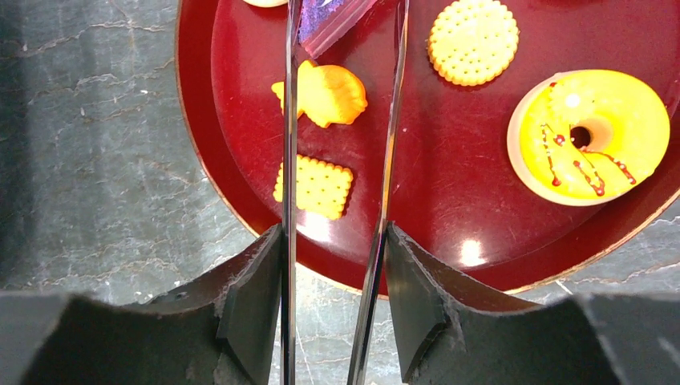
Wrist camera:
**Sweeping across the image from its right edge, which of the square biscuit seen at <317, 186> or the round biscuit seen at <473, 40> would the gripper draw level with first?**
the round biscuit

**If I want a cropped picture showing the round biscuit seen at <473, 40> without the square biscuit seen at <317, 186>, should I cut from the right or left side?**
left

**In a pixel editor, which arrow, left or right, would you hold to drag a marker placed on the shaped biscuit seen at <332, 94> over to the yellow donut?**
right

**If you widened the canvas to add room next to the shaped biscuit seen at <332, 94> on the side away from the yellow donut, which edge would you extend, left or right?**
left

